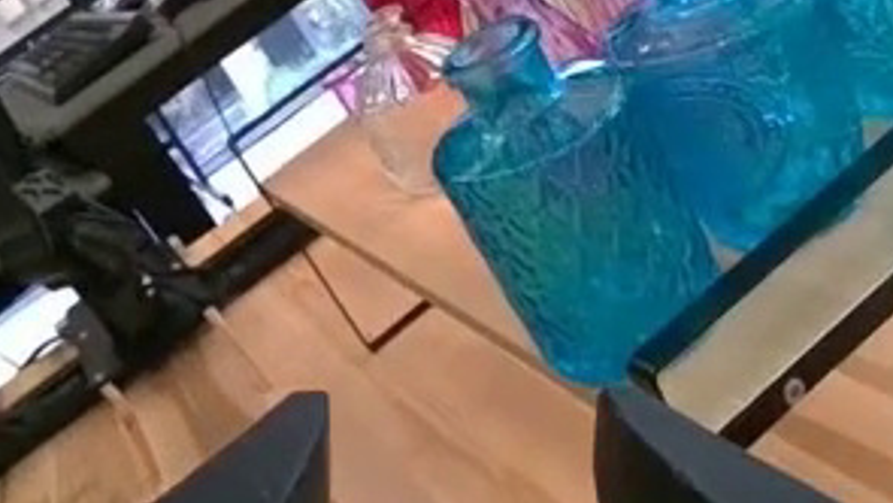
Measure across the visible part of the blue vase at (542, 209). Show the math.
Actual size ~ 5.6 cm
Edge pixels: (480, 247), (649, 146)
Size in the image = sqrt((649 - 480)**2 + (247 - 146)**2) = 197 px
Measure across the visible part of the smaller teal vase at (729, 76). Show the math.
Actual size ~ 6.5 cm
Edge pixels: (642, 141), (827, 4)
Size in the image = sqrt((827 - 642)**2 + (141 - 4)**2) = 230 px
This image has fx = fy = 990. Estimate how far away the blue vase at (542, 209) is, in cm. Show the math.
Depth = focal length * actual size / size in the image = 990 * 5.6 / 197 = 28.1 cm
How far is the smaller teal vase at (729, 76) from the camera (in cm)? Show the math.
Depth = focal length * actual size / size in the image = 990 * 6.5 / 230 = 28.0 cm
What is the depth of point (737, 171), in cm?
28.3
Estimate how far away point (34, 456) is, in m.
0.824
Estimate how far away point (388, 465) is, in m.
0.576
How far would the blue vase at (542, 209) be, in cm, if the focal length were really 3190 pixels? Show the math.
Depth = focal length * actual size / size in the image = 3190 * 5.6 / 197 = 90.7 cm
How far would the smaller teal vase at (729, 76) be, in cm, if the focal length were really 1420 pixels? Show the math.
Depth = focal length * actual size / size in the image = 1420 * 6.5 / 230 = 40.1 cm
